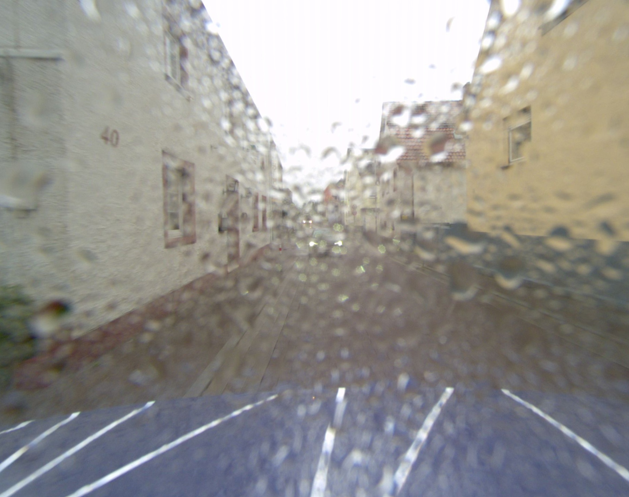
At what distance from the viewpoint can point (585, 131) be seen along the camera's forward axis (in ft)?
16.2

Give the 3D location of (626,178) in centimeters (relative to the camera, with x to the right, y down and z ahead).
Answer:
(471, -105, 433)

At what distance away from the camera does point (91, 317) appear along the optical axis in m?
3.89

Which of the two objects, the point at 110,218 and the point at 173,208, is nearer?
the point at 110,218

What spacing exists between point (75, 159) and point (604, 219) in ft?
24.2

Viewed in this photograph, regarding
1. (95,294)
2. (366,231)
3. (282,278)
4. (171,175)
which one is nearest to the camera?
(95,294)

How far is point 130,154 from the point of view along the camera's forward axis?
4.57 m

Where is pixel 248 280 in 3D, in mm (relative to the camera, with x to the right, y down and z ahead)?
(-1848, 915, 9531)

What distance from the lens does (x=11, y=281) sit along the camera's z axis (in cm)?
346

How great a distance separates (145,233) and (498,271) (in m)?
7.87

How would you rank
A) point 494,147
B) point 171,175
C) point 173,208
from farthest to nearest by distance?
1. point 494,147
2. point 173,208
3. point 171,175

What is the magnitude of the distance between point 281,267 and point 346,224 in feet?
137

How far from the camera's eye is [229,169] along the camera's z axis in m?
9.42

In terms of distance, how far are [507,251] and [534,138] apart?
2715 mm

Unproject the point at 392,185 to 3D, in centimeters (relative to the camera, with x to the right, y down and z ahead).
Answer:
(517, -412, 2026)

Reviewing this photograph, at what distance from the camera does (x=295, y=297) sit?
785 centimetres

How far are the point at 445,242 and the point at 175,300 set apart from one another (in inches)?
357

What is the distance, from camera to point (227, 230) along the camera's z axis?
10292mm

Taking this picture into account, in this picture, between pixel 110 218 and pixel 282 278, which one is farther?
pixel 282 278

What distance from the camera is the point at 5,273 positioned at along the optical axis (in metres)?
3.42

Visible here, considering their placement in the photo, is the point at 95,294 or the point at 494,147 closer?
the point at 95,294

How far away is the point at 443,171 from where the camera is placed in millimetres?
17712

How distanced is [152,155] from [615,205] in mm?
7274
